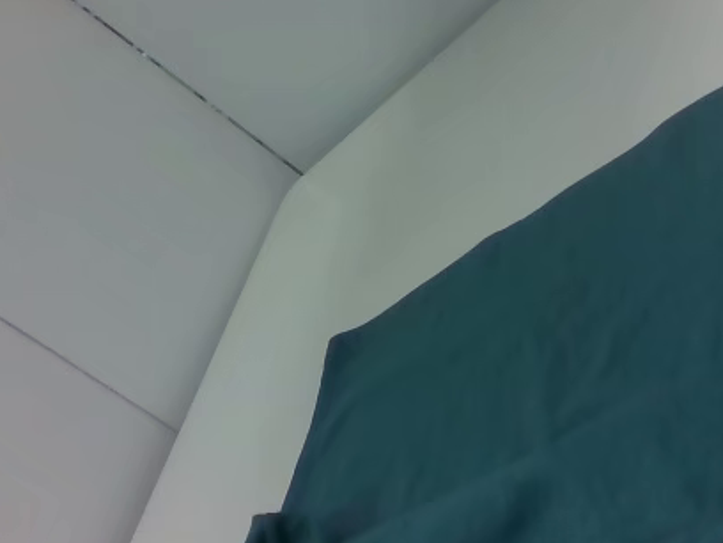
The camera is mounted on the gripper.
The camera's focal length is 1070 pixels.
**Question:** Which sits further from the lens, the spot at (x=695, y=481) or the shirt at (x=590, y=426)? Answer in a sentence.
**Answer:** Of the shirt at (x=590, y=426) and the spot at (x=695, y=481), the one with the larger depth is the shirt at (x=590, y=426).

**Question:** How far is the shirt at (x=590, y=426) to the spot at (x=27, y=524) in millimetres? No need to be exact. Answer in a sentence.
**Answer:** A string stretched from the shirt at (x=590, y=426) to the spot at (x=27, y=524) would measure 605 millimetres.

**Question:** From this vantage point, how far off is the spot at (x=578, y=167) in millimetres? No need to be exact. Answer in a sentence.
**Answer:** The range from the camera to the spot at (x=578, y=167) is 672 millimetres.

**Question:** How far apart are the spot at (x=691, y=281) and the spot at (x=155, y=338) in real space, point to point in millimetres? No need to be exact. Answer in a sentence.
**Answer:** The spot at (x=691, y=281) and the spot at (x=155, y=338) sit about 676 millimetres from each other.

